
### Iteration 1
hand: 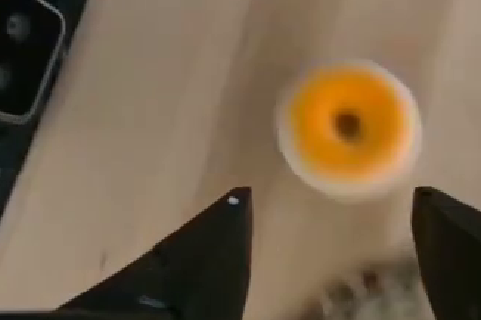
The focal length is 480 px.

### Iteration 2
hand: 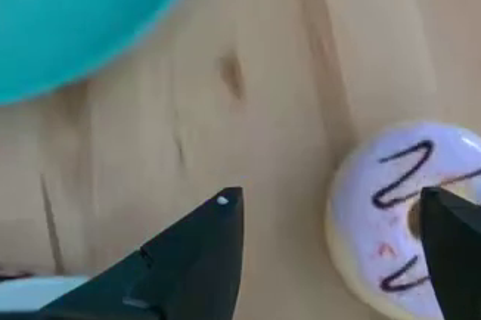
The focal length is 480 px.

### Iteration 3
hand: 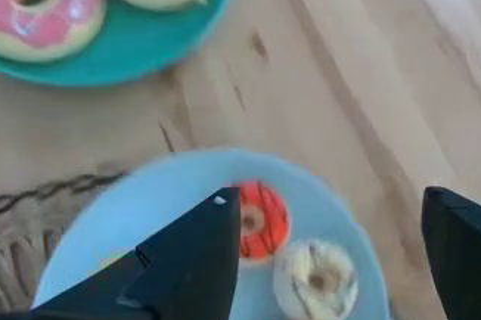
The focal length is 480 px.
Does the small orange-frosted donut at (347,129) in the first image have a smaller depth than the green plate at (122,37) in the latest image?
Yep
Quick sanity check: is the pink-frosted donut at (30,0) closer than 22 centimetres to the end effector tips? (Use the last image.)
Nope
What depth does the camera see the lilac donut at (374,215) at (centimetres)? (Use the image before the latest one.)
18.3
